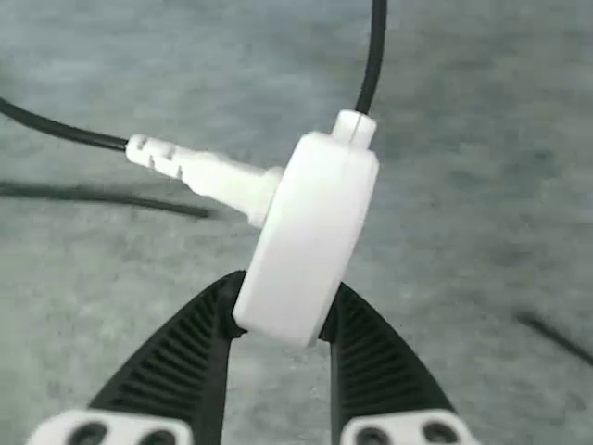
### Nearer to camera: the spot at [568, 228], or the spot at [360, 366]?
spot at [360, 366]

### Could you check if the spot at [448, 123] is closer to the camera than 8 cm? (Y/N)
N.

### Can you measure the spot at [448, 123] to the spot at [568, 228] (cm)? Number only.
7.3

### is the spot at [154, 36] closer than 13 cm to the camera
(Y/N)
N.

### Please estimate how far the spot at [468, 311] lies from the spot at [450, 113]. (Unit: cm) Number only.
9.2

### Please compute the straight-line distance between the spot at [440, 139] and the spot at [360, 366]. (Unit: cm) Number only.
12.6

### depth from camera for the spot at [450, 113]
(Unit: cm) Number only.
18.5

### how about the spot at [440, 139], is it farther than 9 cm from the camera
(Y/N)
Y.

